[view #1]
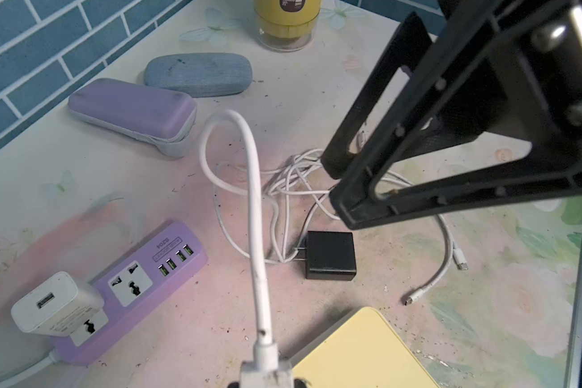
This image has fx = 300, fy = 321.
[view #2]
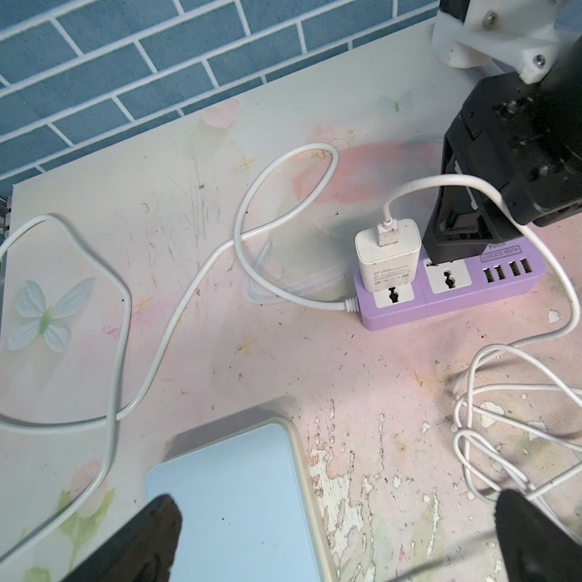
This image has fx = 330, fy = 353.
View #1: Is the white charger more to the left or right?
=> Left.
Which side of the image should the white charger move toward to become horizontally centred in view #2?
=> Left.
